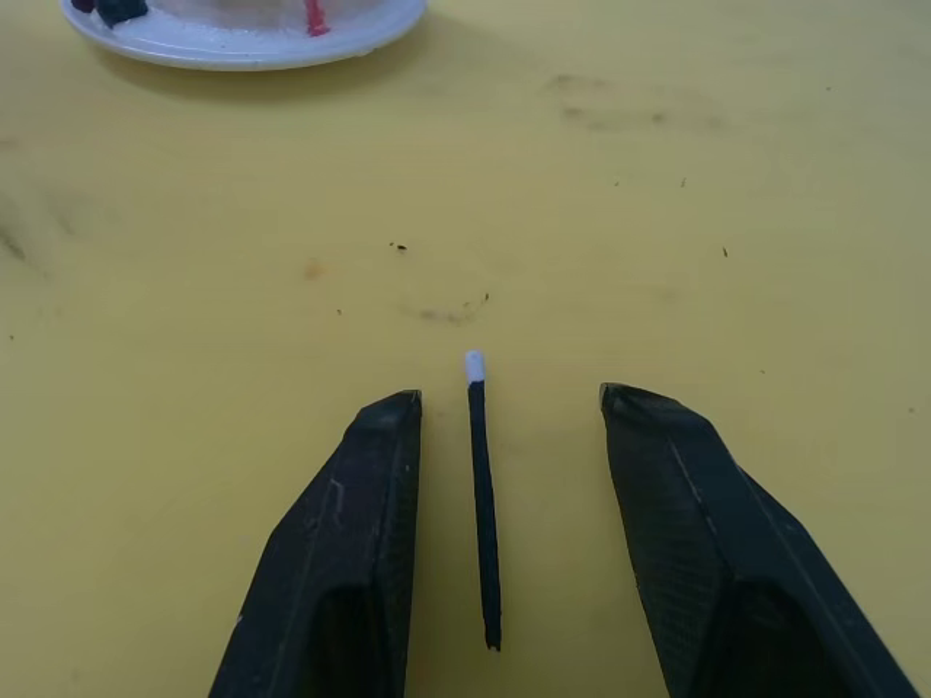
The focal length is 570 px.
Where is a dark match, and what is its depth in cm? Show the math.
Position in the image: (483, 495)
Edges: (474, 350), (495, 651)
Size in pixels = sqrt((495 - 474)^2 + (651 - 350)^2) = 302 px
Physical size: about 5.4 cm
Distance from the camera = focal length * physical size / size in pixels = 570 * 5.4 / 302 = 10.2 cm
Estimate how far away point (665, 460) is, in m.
0.074
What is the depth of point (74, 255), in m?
0.124
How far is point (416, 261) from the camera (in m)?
0.131
